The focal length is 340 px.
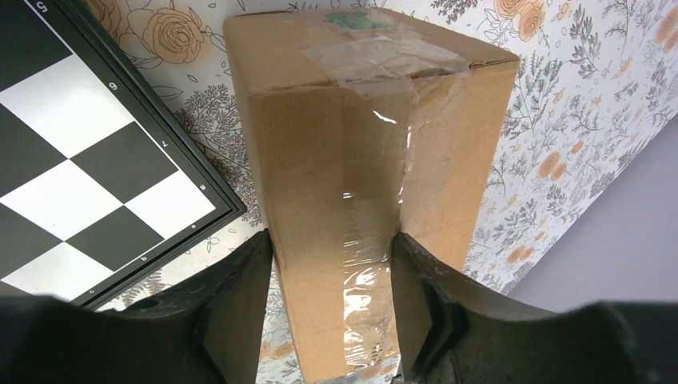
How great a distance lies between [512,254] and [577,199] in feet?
0.481

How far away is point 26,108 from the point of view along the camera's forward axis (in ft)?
0.479

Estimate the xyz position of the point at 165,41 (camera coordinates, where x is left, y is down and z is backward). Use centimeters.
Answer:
(9.0, -7.9, -17.5)

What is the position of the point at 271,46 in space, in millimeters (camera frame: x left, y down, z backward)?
(26, -56, -129)

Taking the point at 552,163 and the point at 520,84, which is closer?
the point at 520,84

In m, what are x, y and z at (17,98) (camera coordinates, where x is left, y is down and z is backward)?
(0.135, -0.041, -0.143)

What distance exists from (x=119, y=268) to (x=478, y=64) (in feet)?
0.733

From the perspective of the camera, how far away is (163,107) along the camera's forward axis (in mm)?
172

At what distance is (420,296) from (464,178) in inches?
2.50

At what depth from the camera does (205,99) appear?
0.655 ft

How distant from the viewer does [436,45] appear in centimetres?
13.0

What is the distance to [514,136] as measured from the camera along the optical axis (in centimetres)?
37.7

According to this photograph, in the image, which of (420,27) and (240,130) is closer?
(420,27)

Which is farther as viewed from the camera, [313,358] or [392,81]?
[313,358]

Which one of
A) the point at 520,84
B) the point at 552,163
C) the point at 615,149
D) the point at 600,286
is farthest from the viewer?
the point at 600,286

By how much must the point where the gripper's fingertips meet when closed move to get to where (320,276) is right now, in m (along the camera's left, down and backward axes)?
(0.006, 0.015, 0.007)

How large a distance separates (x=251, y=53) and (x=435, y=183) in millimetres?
84

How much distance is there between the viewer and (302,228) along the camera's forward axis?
0.124 meters

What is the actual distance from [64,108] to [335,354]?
177mm

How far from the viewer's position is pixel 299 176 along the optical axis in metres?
0.110

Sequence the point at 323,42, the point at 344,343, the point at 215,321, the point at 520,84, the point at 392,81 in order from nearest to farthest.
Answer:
the point at 215,321
the point at 392,81
the point at 323,42
the point at 344,343
the point at 520,84

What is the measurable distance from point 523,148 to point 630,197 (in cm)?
36.1

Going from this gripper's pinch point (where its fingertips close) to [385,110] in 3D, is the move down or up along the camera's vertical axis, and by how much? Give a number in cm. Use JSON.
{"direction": "up", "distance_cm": 4.5}

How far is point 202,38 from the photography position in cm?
18.2

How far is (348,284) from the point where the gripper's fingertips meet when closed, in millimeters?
21

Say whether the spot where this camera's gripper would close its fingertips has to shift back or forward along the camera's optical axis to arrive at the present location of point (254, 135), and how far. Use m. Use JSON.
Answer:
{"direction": "back", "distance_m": 0.049}

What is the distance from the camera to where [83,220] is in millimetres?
183
